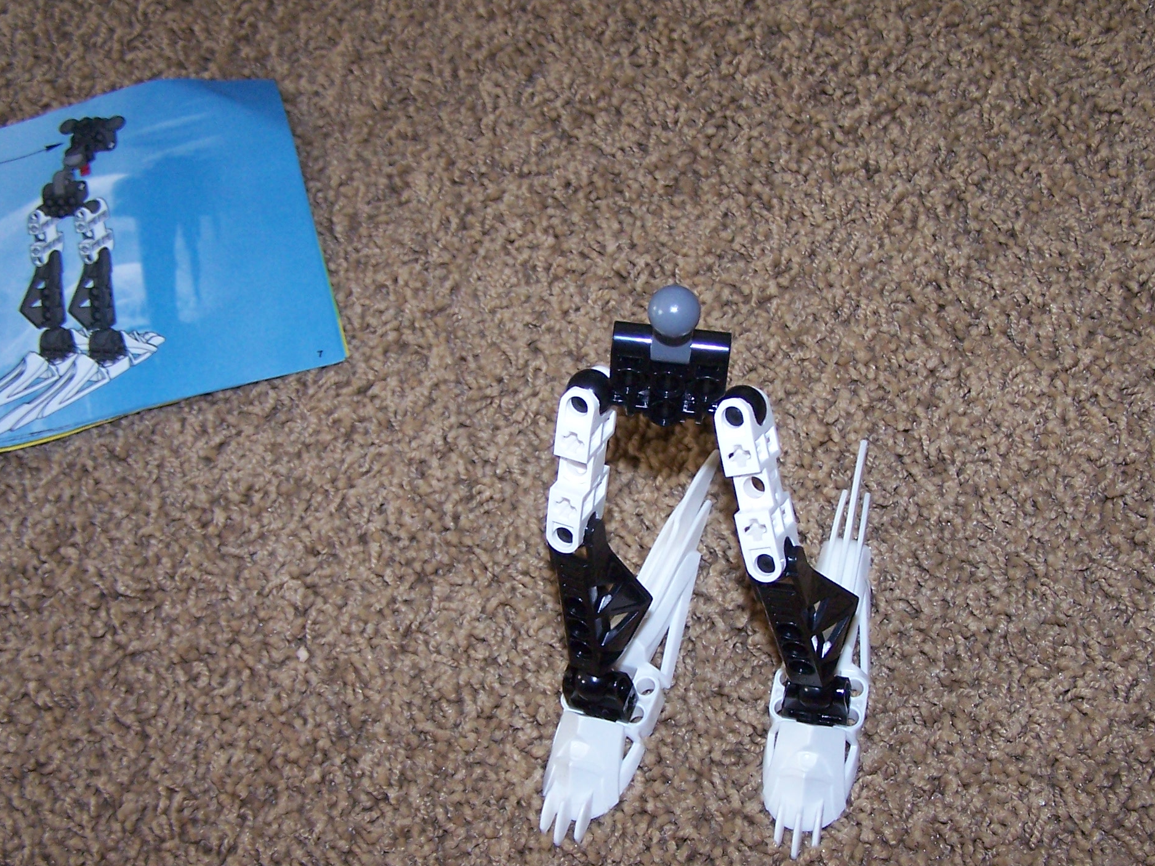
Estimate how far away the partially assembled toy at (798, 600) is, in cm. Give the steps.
Opposite edges: (619, 321), (609, 809)
Physical size ≈ 11.0 cm
Apparent size = √((619 - 609)² + (809 - 321)²) = 488 px
Focal length ≈ 1740 px
Distance = focal length · physical size / apparent size = 1740 · 11.0 / 488 = 39.2 cm
